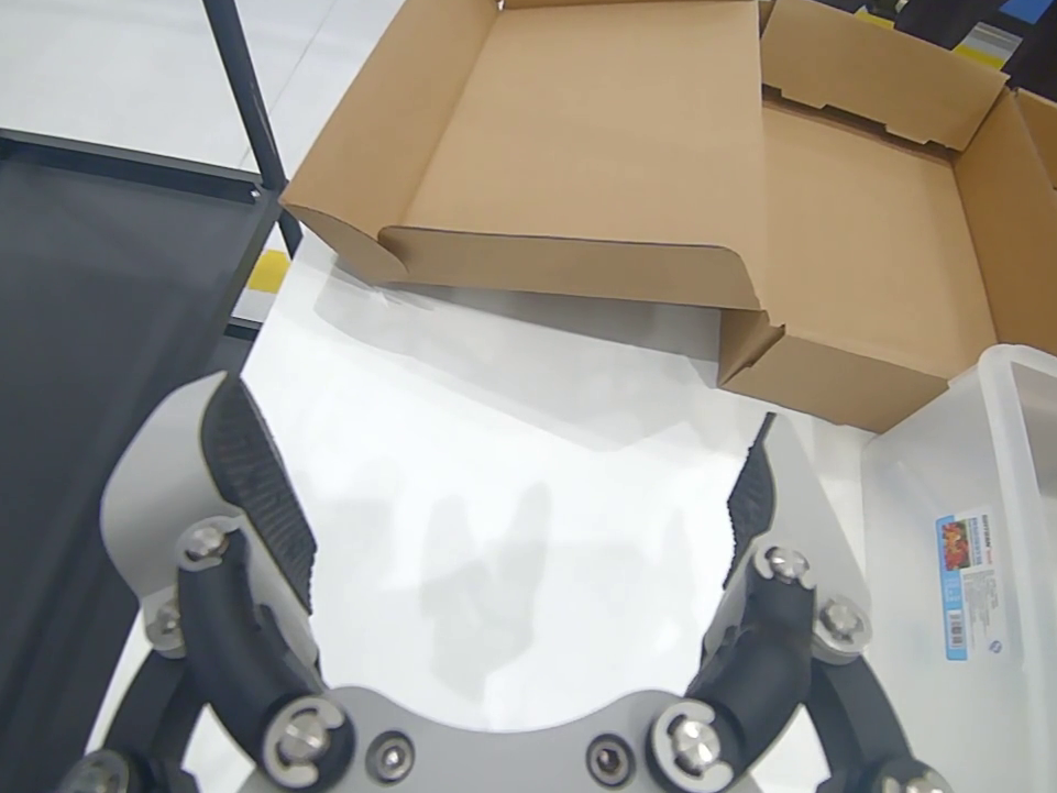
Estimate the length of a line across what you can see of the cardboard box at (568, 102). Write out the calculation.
Physical size ≈ 24.5 cm
Edge pixels: (350, 88), (760, 116)
Size in the image = sqrt((760 - 350)^2 + (116 - 88)^2) = 411 px
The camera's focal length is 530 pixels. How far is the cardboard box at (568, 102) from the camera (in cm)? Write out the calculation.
Depth = focal length * physical size / size in the image = 530 * 24.5 / 411 = 31.6 cm
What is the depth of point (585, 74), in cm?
36.1
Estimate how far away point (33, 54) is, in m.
1.222
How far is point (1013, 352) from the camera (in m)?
0.218
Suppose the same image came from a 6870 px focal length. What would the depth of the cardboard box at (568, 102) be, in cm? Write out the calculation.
Depth = focal length * physical size / size in the image = 6870 * 24.5 / 411 = 409.5 cm
